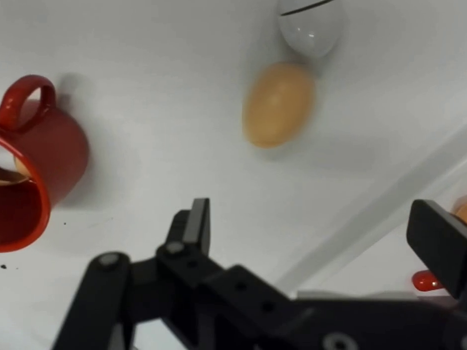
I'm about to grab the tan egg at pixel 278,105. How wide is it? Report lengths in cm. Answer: That'd be about 4.6 cm.
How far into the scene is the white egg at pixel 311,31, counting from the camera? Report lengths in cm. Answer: Looks like 22.6 cm.
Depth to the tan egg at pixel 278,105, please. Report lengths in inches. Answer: Its depth is about 9.6 in.
